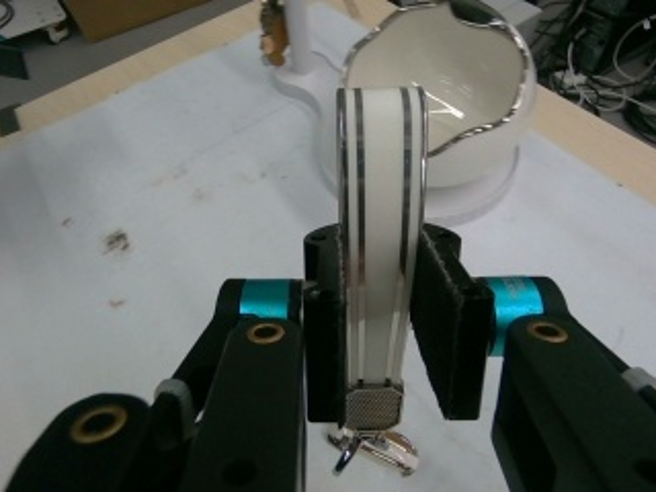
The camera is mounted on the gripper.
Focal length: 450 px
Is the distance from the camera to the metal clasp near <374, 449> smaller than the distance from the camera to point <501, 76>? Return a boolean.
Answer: True
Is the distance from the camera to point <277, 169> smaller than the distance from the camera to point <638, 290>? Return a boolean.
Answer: False
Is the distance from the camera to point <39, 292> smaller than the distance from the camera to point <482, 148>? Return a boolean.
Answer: False
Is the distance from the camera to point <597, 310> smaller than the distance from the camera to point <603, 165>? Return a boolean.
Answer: True
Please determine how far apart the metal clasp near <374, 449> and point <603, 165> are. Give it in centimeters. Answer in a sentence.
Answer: Between the metal clasp near <374, 449> and point <603, 165>, the distance is 31.5 centimetres.
